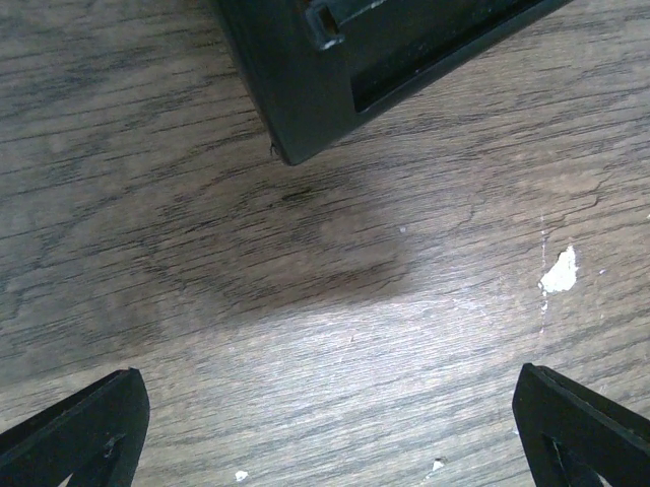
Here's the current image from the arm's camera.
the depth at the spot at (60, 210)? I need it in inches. 3.8 in.
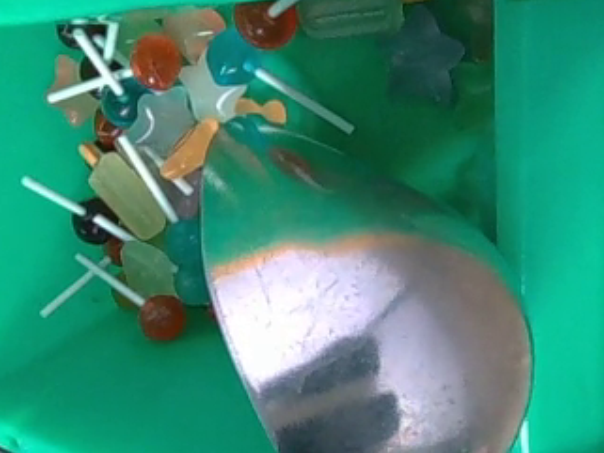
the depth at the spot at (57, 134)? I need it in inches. 8.7 in.
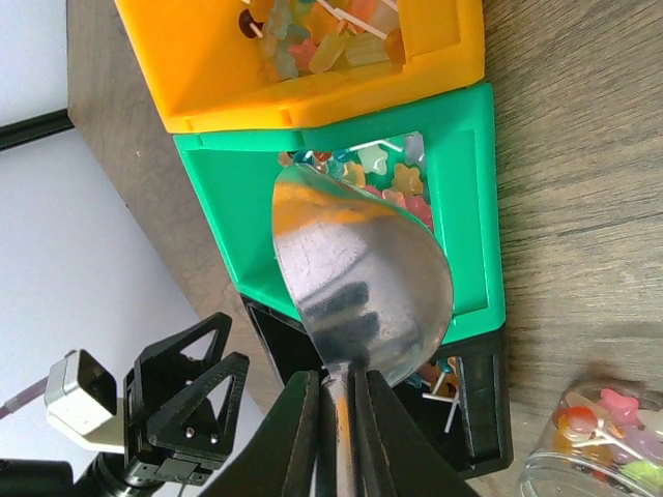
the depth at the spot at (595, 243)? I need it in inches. 7.2 in.
